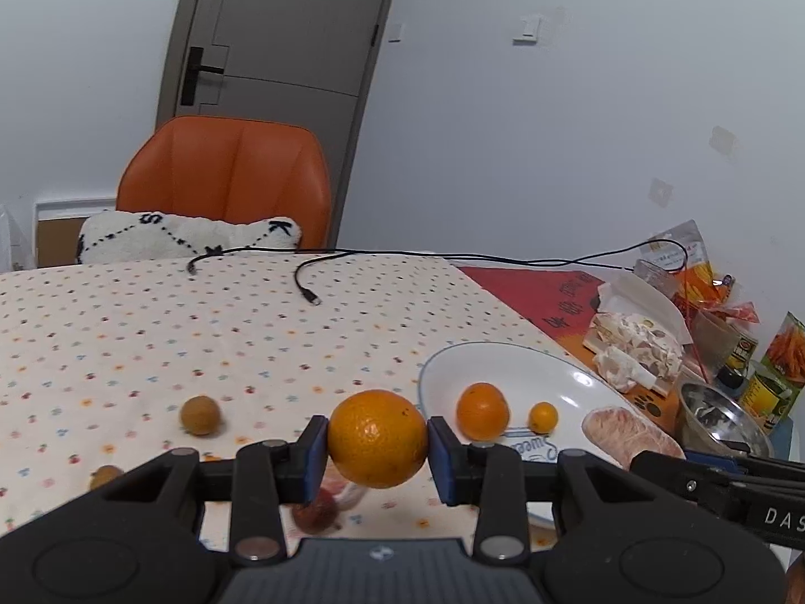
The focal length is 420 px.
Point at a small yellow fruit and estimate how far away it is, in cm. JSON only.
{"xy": [542, 417], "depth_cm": 31.0}
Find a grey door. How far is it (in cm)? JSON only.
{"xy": [284, 26], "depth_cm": 131.2}
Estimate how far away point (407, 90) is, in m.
1.433
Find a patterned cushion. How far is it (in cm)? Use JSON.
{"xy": [187, 236], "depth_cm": 75.1}
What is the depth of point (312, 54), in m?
1.439
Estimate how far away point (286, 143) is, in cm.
84.4
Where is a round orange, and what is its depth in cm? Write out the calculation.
Position in the image: (378, 438)
Edges: (327, 439), (427, 439)
Size in pixels = 427 - 327 = 100 px
Physical size ≈ 3.4 cm
Distance = focal length · physical size / size in pixels = 420 · 3.4 / 100 = 14.3 cm
